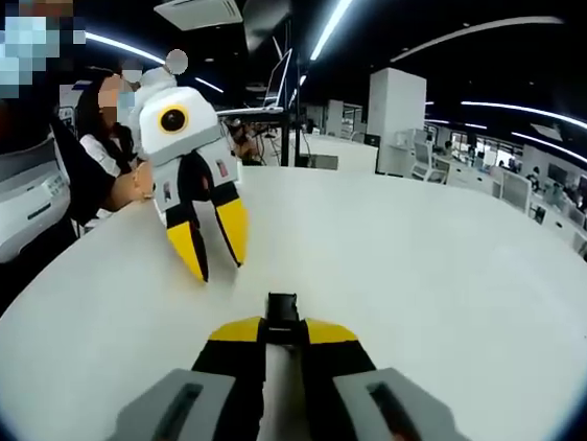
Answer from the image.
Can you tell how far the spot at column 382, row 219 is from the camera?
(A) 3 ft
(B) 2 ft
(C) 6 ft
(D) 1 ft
D
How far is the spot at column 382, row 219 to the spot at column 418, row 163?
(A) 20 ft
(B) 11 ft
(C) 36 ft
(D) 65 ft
B
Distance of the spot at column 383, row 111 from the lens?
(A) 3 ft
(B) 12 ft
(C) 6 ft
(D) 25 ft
B
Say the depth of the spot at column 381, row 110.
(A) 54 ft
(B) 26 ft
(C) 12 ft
C
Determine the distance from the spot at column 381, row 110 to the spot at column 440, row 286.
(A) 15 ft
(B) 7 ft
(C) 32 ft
A
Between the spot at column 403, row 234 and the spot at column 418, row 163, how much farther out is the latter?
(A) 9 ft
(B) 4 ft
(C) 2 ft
A
